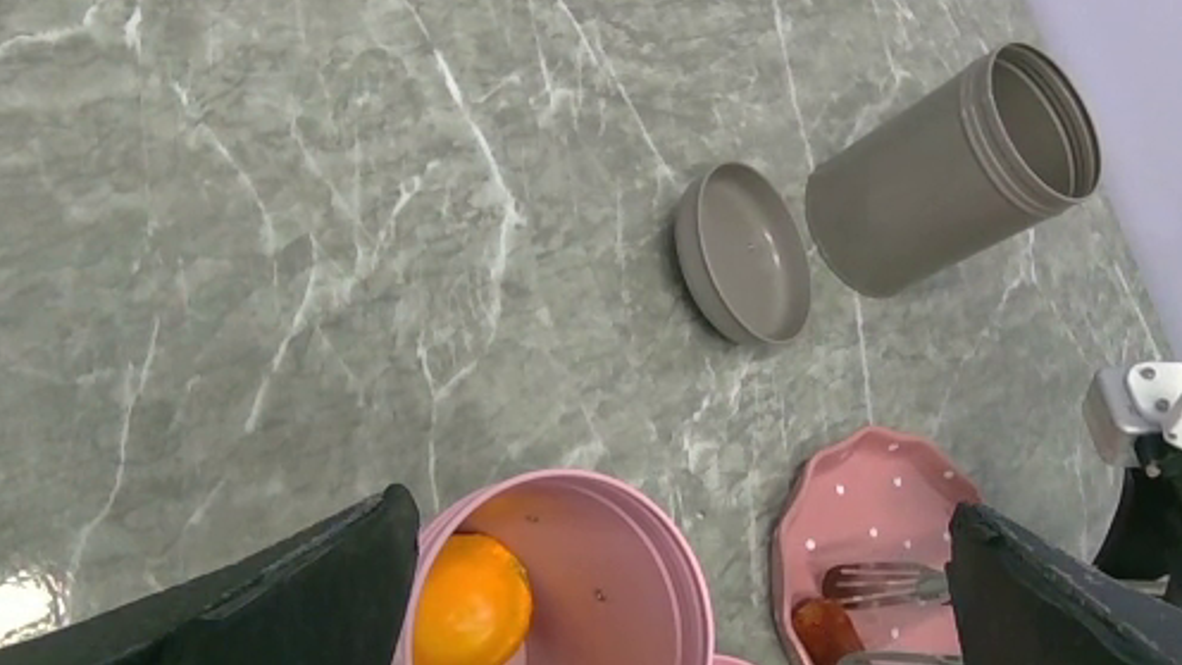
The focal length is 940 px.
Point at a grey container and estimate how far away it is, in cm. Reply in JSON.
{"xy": [992, 153], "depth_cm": 51.6}
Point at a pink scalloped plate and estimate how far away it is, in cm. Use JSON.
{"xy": [875, 499], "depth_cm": 58.4}
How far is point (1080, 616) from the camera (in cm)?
9.6
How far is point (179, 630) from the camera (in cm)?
9.0
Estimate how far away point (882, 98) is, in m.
0.716
